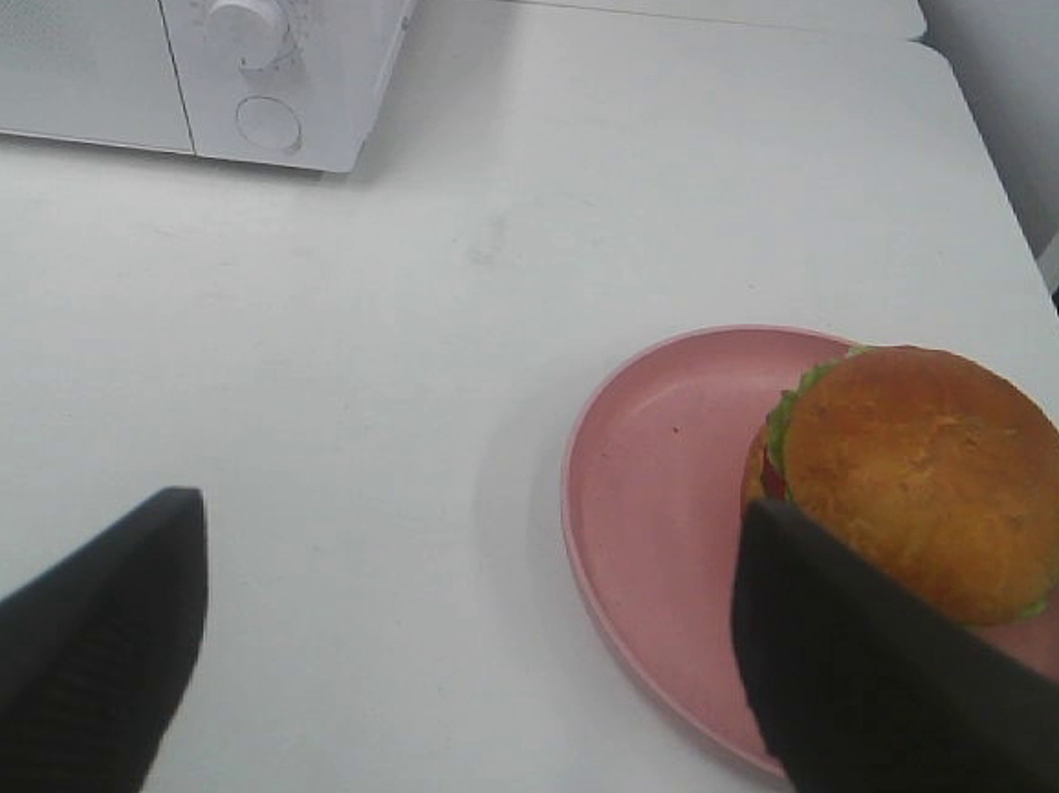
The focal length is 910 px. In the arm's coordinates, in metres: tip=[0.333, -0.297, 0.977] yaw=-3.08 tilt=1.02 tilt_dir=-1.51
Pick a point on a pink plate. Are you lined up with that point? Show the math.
Pink plate: at (665, 466)
Where the gripper would land, going straight down: below the picture
Offset right in the picture ≈ 0.089 m
Offset up in the picture ≈ 0.148 m
Picture right, in the arm's axes = (cos(yaw), sin(yaw)) = (cos(-3.08), sin(-3.08)) = (-0.998, -0.062)
Picture up, in the arm's axes = (-sin(yaw), cos(yaw)) = (0.062, -0.998)
Move = offset right * picture right + offset up * picture up = 0.089 * (-0.998, -0.062) + 0.148 * (0.062, -0.998) = (-0.080, -0.153) m
New position = tip + move = (0.333, -0.297) + (-0.080, -0.153) = (0.253, -0.450) m
Distance to move = sqrt((-0.080)^2 + (-0.153)^2) = 0.173 m
Lined up (within 0.02 m)? 0.173 >= 0.02, so no
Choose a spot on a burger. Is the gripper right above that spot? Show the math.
Burger: at (922, 480)
Where the gripper would land, going straight down: below the picture
Offset right in the picture ≈ 0.148 m
Offset up in the picture ≈ 0.092 m
Picture right, in the arm's axes = (cos(yaw), sin(yaw)) = (cos(-3.08), sin(-3.08)) = (-0.998, -0.062)
Picture up, in the arm's axes = (-sin(yaw), cos(yaw)) = (0.062, -0.998)
Move = offset right * picture right + offset up * picture up = 0.148 * (-0.998, -0.062) + 0.092 * (0.062, -0.998) = (-0.142, -0.101) m
New position = tip + move = (0.333, -0.297) + (-0.142, -0.101) = (0.191, -0.398) m
Distance to move = sqrt((-0.142)^2 + (-0.101)^2) = 0.174 m
Lined up (within 0.02 m)? 0.174 >= 0.02, so no
